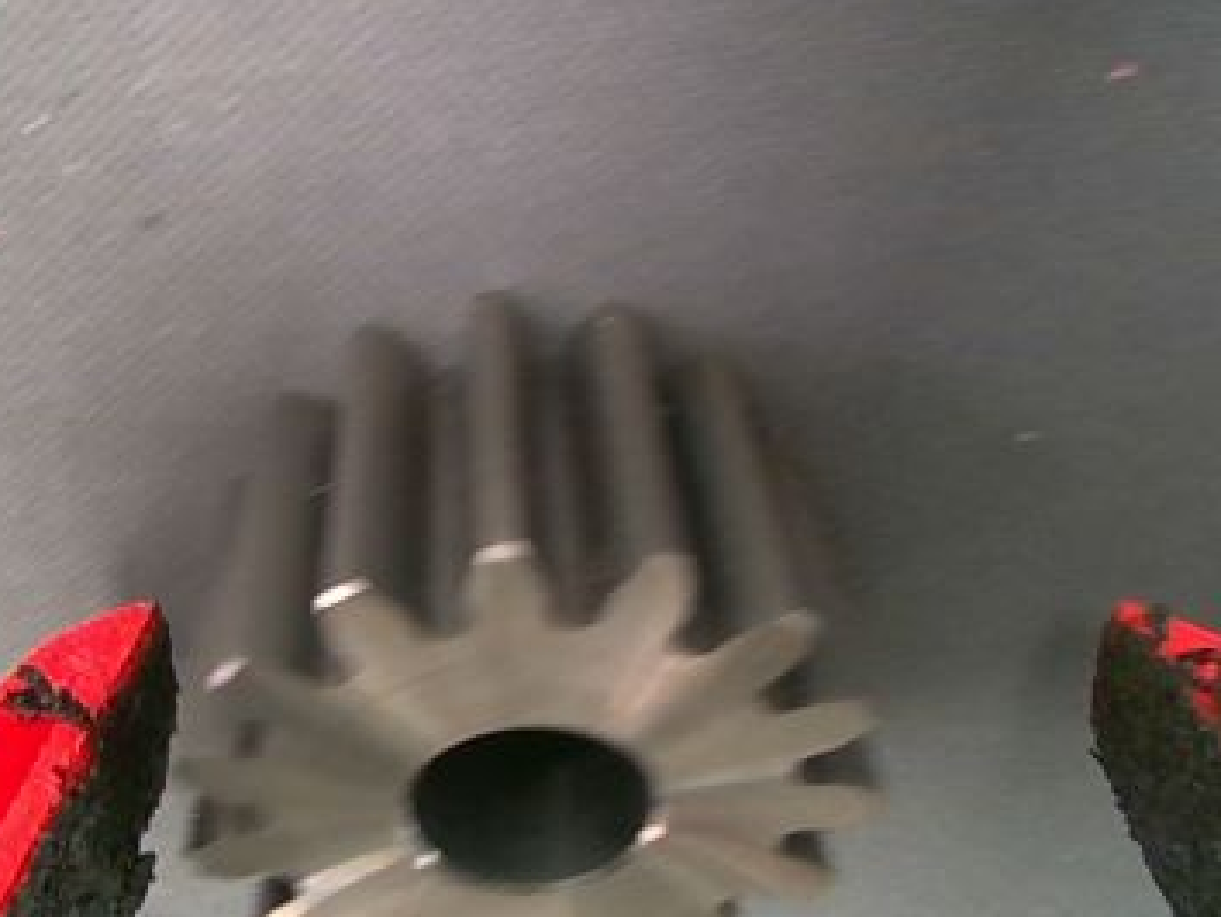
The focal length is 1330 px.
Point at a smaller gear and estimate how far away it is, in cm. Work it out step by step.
Position in the image: (512, 701)
Opposite edges: (216, 627), (808, 660)
Apparent size = √((808 - 216)² + (660 - 627)²) = 593 px
Physical size ≈ 3.4 cm
Distance from the camera = focal length × physical size / apparent size = 1330 × 3.4 / 593 = 7.6 cm
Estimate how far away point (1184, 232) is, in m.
0.091
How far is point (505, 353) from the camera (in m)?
0.088
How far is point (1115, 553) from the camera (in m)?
0.105
